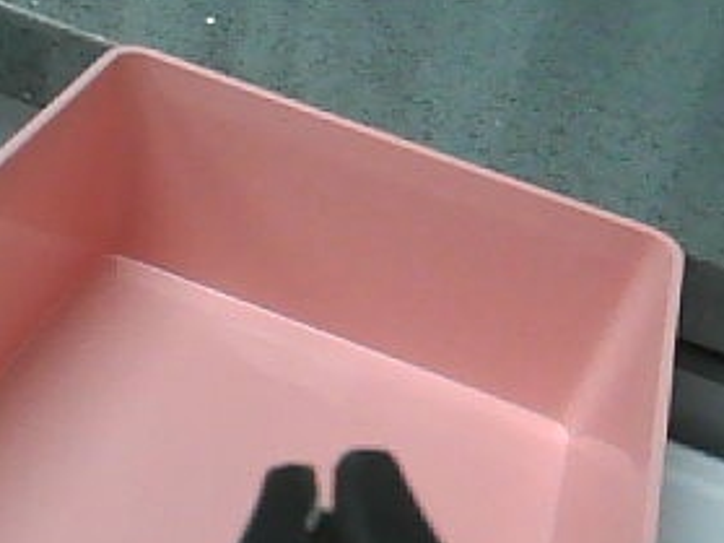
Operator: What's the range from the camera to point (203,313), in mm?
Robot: 547 mm
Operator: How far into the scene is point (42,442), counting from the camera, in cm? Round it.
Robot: 46 cm
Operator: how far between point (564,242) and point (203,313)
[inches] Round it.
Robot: 6 in
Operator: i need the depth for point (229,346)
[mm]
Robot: 533 mm
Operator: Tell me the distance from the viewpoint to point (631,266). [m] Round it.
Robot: 0.50 m
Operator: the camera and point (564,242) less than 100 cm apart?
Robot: Yes
